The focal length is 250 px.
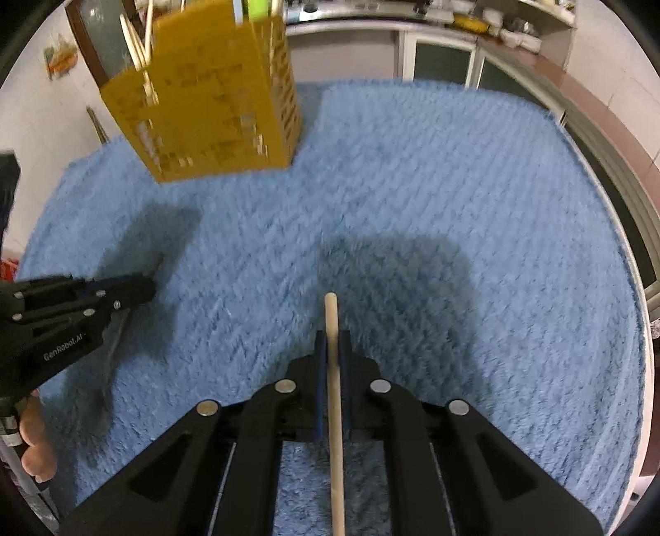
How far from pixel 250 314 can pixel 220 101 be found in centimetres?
14.5

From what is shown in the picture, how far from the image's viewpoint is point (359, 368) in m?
0.090

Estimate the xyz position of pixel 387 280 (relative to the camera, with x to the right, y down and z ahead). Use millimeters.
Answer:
(33, 6, 144)

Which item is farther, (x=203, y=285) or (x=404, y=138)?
(x=404, y=138)

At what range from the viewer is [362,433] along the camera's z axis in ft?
0.209

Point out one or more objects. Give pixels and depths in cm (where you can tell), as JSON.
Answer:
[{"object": "pale wooden stick", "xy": [334, 391]}, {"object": "holder", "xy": [206, 107], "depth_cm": 13.7}]

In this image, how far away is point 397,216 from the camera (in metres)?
0.163

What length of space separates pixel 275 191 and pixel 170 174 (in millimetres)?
118

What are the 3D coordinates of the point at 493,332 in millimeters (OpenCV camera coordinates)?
(96, 36, 123)

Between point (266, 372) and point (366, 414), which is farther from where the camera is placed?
point (266, 372)

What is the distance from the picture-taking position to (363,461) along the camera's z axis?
0.101m

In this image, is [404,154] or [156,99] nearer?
[156,99]

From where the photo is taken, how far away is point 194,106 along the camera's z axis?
13.5 centimetres

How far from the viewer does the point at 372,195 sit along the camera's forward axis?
17.3cm

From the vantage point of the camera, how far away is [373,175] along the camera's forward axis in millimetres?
182

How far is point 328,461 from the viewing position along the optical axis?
0.103 meters

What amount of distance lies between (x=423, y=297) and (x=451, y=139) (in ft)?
0.540

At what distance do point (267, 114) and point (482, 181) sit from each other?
0.174 meters
